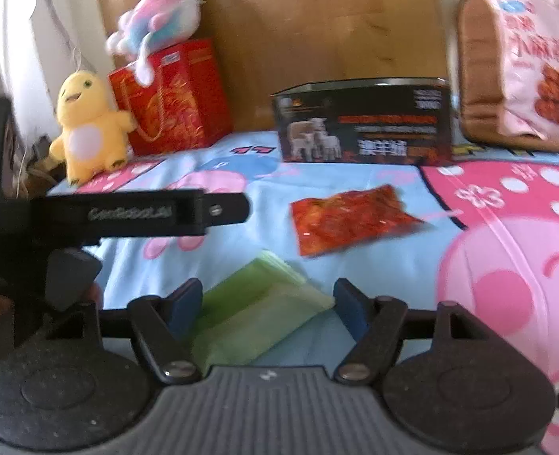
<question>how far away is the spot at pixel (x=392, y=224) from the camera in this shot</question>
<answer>It's roughly 190 millimetres from the lens.</answer>
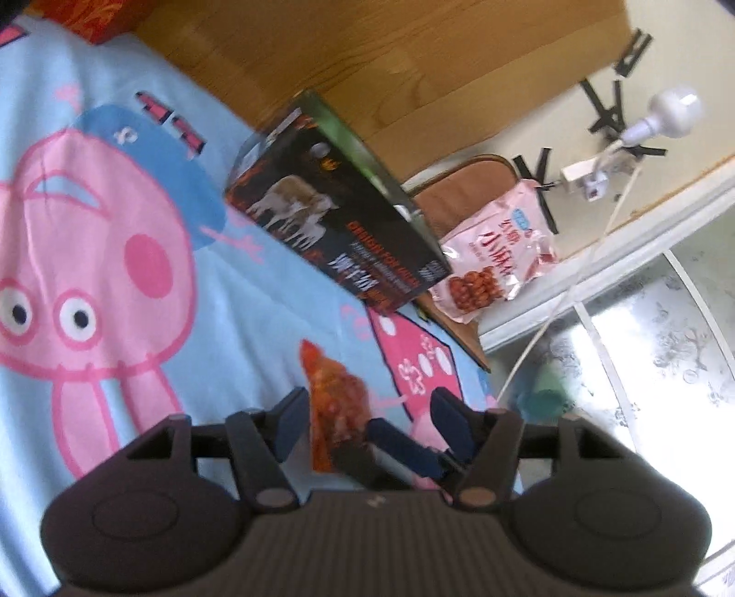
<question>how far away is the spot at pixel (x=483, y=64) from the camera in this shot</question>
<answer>It's roughly 312 millimetres from the lens.</answer>
